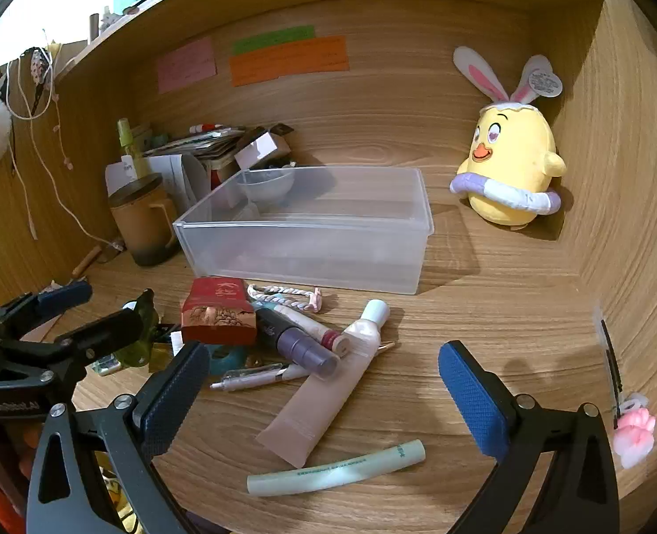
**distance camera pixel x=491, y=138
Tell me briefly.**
Roughly 27.5cm from the viewpoint.

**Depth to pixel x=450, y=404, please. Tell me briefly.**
Roughly 16.1cm.

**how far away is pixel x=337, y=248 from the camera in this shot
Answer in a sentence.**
The depth is 23.6cm.

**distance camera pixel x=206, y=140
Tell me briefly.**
Estimated at 34.9cm.

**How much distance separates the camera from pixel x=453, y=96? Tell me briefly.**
34.2cm or so.

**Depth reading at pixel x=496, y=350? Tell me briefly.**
18.8cm or so.

